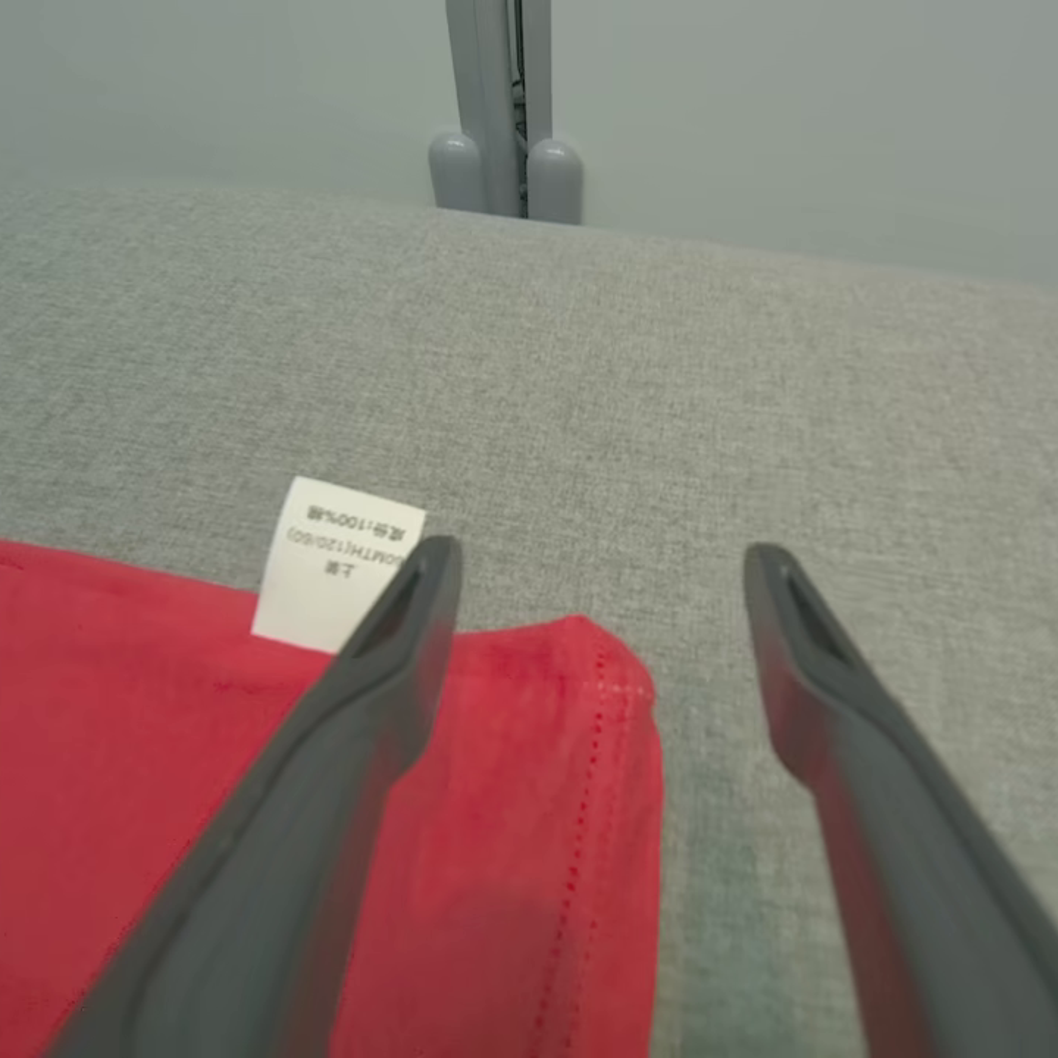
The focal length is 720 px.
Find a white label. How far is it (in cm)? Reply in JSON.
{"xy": [348, 534], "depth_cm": 13.4}
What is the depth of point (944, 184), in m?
0.465
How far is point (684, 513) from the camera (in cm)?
16.6
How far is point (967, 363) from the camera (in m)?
0.210
